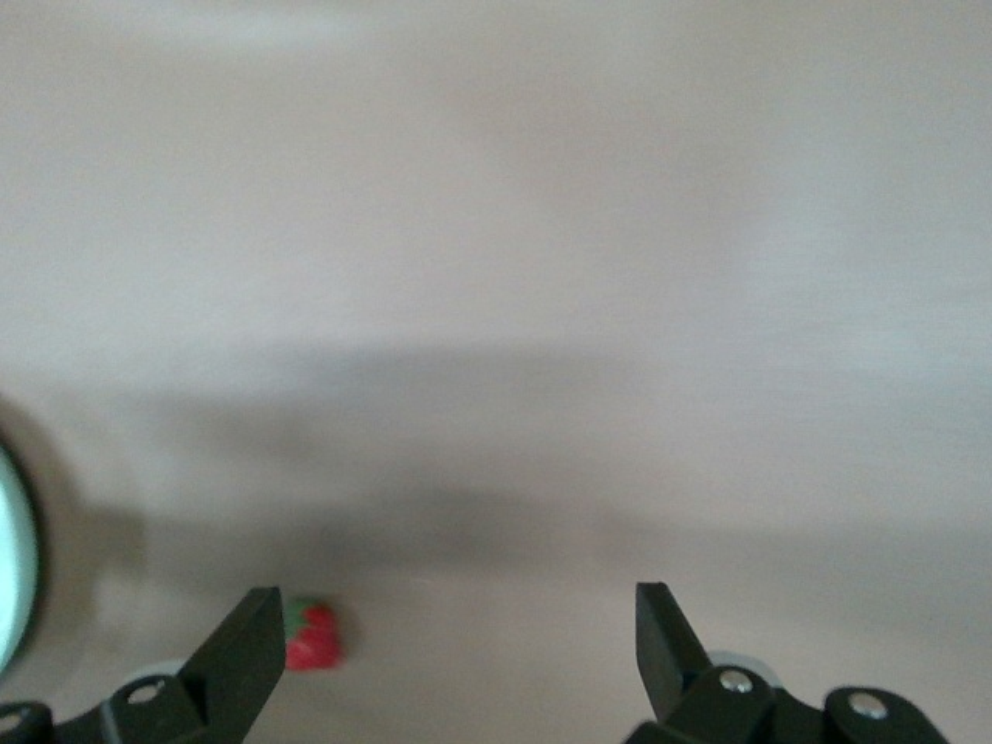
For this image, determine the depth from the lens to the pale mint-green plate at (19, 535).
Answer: 31.6 cm from the camera.
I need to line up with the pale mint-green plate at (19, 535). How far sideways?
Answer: Close to 24.4 cm left.
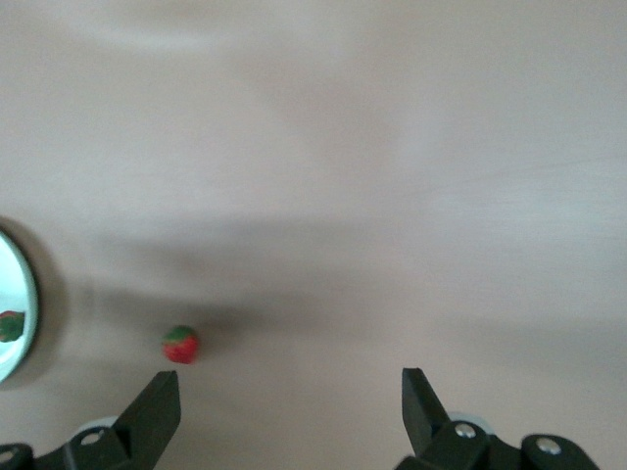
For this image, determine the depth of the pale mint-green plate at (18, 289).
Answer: 40.0 cm from the camera.
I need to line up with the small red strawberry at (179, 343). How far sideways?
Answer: Close to 11.6 cm left.
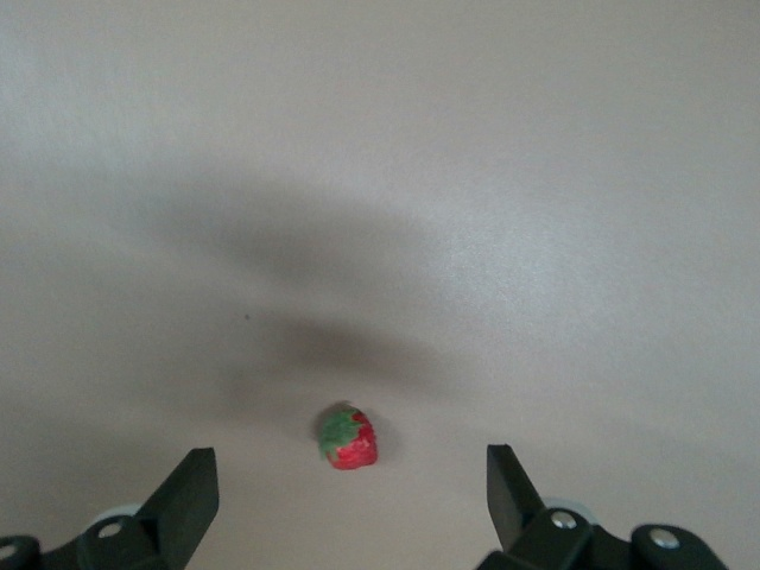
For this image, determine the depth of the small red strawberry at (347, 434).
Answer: 24.8 cm from the camera.
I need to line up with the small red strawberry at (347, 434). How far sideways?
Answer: Close to 0.8 cm left.
